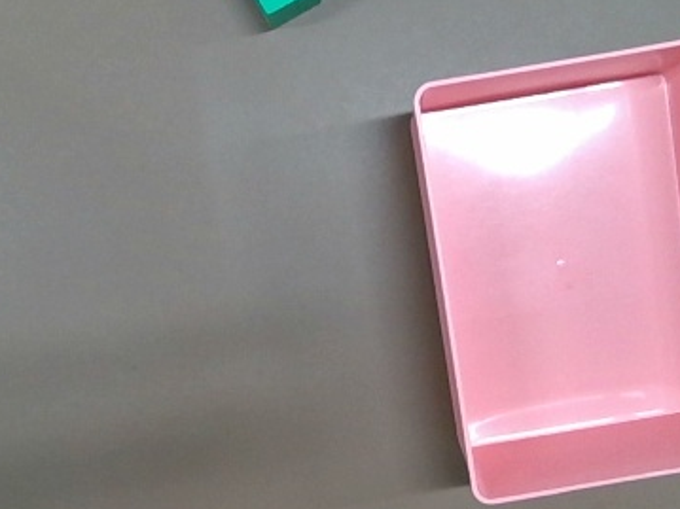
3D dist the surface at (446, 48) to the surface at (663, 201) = 23.1cm
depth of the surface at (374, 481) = 65.7cm
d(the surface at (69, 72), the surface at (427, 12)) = 30.7cm
